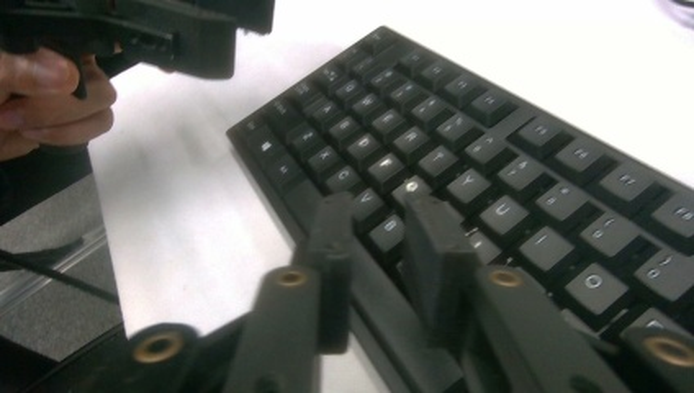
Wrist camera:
Q1. I'd like the distance from the camera to the spot at (349, 66). In millimeters, please.
A1. 223

Q2. Is the spot at (329, 336) farther from the camera than the spot at (596, 141)?
A2. no

Q3. Which lies at a shorter distance from the camera: the spot at (157, 15) or the spot at (626, 311)?
A3. spot at (626, 311)

Q4. Give me the direct distance from the spot at (585, 166) to the spot at (329, 336). In millimeters, please.
A4. 124

Q5. From this vantage point, how far off is the spot at (472, 336) (millimeters)?
A5. 71

